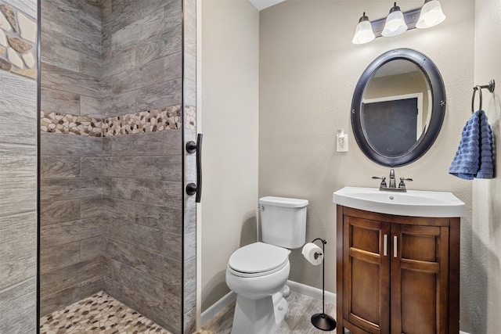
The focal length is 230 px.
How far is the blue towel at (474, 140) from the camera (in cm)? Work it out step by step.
Edges: (478, 110), (477, 178)
Physical size ≈ 34.0 cm
Size in the image = √((478 − 477)² + (178 − 110)²) = 68 px
Distance from the camera = focal length × physical size ÷ size in the image = 230 × 34.0 ÷ 68 = 115.0 cm
